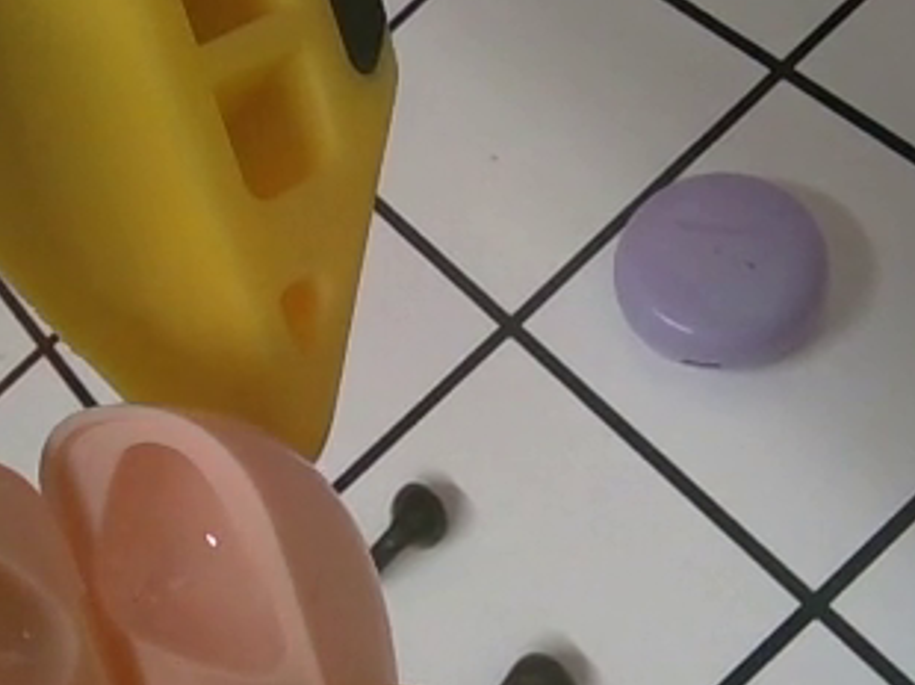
in this photo, which way does the lid have to slide to end up at the shut lilac case at (x=727, y=267): right or left?
[a] left [b] right
Answer:
b
which direction in depth does the shut lilac case at (x=727, y=267) travel to get to the lid: farther from the camera or closer to it?
[a] closer [b] farther
Answer:
a
Can you confirm whether the shut lilac case at (x=727, y=267) is wider than 0.03 meters?
[a] Yes [b] No
Answer:
a
Please state whether the shut lilac case at (x=727, y=267) is down or up from the lid in the image frame.
[a] down [b] up
Answer:
b
